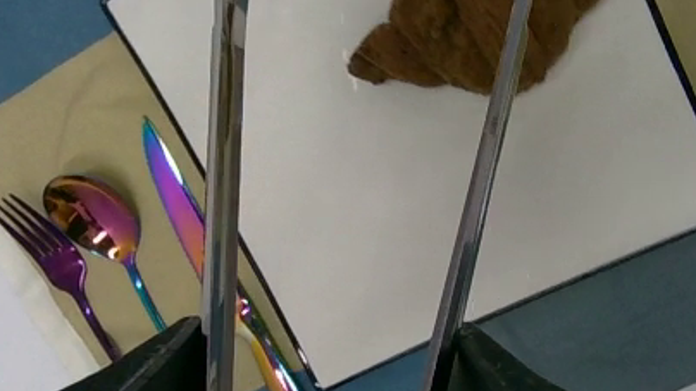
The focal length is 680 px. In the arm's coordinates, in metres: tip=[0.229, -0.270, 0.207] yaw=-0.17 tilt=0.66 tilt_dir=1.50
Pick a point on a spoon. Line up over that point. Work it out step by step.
Spoon: pixel (93, 221)
Where the gripper would land: (374, 207)
Gap right in the picture ~ -0.140 m
Gap up in the picture ~ -0.009 m
Picture right, in the arm's axes = (cos(yaw), sin(yaw)) = (cos(-0.17), sin(-0.17)) = (0.986, -0.169)
Picture up, in the arm's axes = (-sin(yaw), cos(yaw)) = (0.169, 0.986)
Move = gap right * picture right + gap up * picture up = -0.140 * (0.986, -0.169) + (-0.009) * (0.169, 0.986) = (-0.140, 0.015) m
Target = tip + move = (0.229, -0.270) + (-0.140, 0.015) = (0.089, -0.255) m
Length of the move = sqrt((-0.140)**2 + 0.015**2) = 0.141 m
Already lined up (within 0.02 m)? 0.141 >= 0.02, so no
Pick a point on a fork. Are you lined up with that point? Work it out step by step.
Fork: pixel (52, 262)
Where the gripper would land: (374, 207)
Gap right in the picture ~ -0.174 m
Gap up in the picture ~ -0.035 m
Picture right, in the arm's axes = (cos(yaw), sin(yaw)) = (cos(-0.17), sin(-0.17)) = (0.986, -0.169)
Picture up, in the arm's axes = (-sin(yaw), cos(yaw)) = (0.169, 0.986)
Move = gap right * picture right + gap up * picture up = -0.174 * (0.986, -0.169) + (-0.035) * (0.169, 0.986) = (-0.177, -0.005) m
Target = tip + move = (0.229, -0.270) + (-0.177, -0.005) = (0.052, -0.275) m
Length of the move = sqrt((-0.177)**2 + (-0.005)**2) = 0.177 m
Lined up (within 0.02 m)? 0.177 >= 0.02, so no
